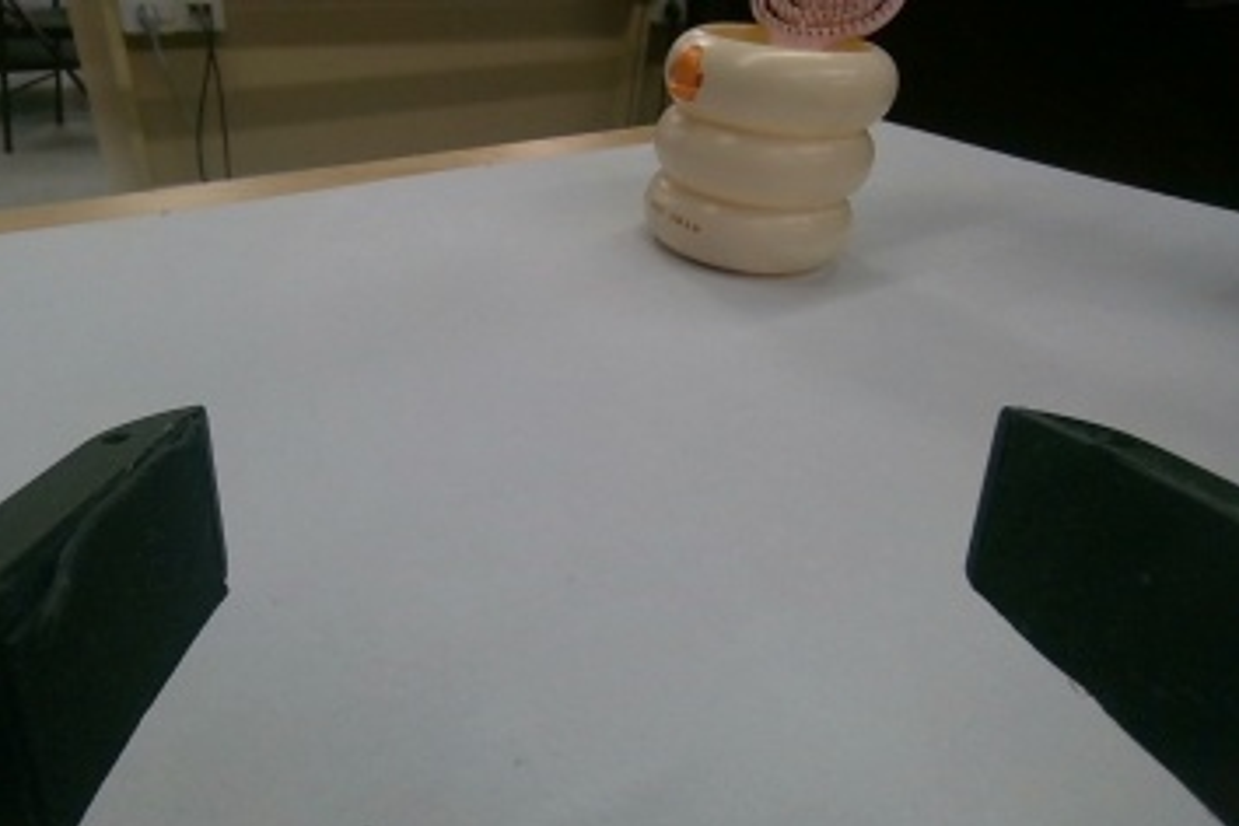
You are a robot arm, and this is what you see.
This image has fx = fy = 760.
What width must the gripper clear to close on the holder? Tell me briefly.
About 9.8 cm.
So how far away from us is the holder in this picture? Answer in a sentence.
The camera is 33.1 cm from the holder.
